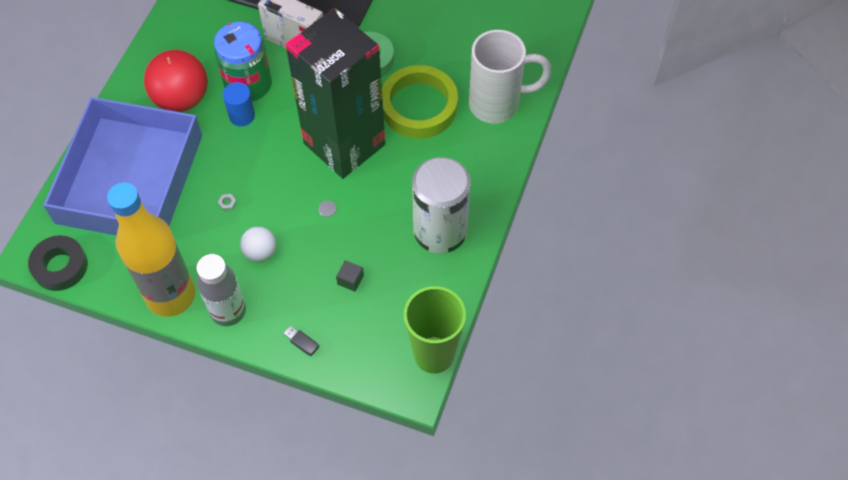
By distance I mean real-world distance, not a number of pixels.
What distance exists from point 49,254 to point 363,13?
0.524m

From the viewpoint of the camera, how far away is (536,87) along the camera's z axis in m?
1.392

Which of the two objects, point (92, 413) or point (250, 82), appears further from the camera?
point (92, 413)

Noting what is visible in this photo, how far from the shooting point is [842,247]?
224.9cm

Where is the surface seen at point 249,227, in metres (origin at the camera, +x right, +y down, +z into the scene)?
(-0.215, -0.015, 1.334)

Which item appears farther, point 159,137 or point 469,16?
point 469,16

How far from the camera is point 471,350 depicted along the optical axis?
2142mm

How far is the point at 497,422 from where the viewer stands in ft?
6.798

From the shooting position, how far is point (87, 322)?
217.3 cm

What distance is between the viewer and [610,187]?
2320mm

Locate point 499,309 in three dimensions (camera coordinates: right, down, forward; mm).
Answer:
(153, 140, 2184)

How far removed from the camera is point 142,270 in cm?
117.0

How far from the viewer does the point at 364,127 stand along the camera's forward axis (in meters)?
1.315

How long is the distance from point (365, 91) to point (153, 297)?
1.113 feet

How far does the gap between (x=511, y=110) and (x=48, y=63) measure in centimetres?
147.9

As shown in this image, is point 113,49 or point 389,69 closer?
point 389,69

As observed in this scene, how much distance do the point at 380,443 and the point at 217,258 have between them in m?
0.952
